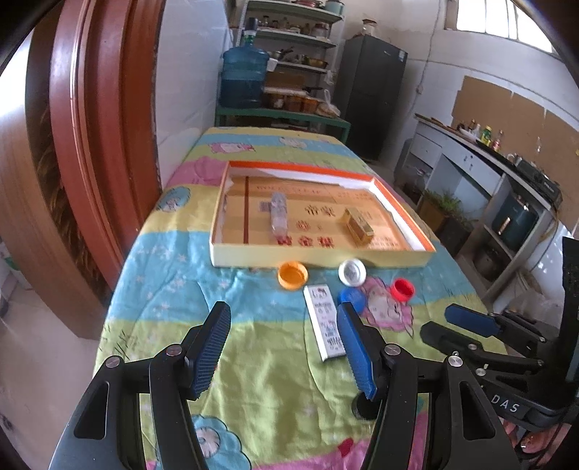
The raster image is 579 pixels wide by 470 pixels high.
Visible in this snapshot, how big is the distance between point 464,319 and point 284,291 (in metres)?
0.18

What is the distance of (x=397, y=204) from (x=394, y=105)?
7.825ft

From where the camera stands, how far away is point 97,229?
25.9 centimetres

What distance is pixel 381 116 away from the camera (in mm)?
1993

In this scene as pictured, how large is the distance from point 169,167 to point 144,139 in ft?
0.42

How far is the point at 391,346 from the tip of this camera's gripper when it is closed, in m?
0.07

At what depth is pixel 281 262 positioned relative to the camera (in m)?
0.24

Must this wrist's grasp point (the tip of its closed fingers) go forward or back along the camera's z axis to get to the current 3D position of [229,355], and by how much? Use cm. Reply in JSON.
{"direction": "forward", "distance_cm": 3.5}

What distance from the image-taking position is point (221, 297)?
0.677 ft

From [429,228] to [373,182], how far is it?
0.502ft

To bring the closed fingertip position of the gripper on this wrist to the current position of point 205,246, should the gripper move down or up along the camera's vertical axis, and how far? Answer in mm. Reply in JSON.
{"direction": "up", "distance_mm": 37}

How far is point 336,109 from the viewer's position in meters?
1.21

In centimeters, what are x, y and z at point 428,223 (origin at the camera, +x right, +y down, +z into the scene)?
(100.8, -17.0, 133.4)

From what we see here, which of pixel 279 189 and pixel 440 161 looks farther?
pixel 440 161

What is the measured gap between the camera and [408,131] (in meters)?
1.96

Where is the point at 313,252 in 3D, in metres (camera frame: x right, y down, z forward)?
(0.029, 0.004, 0.235)

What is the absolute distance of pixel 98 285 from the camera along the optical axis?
1.200ft

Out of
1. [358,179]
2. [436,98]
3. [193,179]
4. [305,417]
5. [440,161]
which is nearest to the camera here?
[305,417]

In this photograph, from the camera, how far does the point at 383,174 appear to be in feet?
7.04

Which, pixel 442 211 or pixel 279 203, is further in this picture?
pixel 442 211

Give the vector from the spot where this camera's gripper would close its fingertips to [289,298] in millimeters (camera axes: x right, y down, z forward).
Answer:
(4, 15, 90)

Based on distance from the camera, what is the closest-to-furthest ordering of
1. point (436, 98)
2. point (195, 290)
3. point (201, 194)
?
point (195, 290) < point (201, 194) < point (436, 98)

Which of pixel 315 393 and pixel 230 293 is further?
pixel 230 293

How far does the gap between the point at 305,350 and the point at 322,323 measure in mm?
28

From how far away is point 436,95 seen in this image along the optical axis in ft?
4.72

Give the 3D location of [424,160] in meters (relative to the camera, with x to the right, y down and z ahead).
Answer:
(1.017, -0.639, 1.310)

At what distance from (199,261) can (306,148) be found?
518 mm
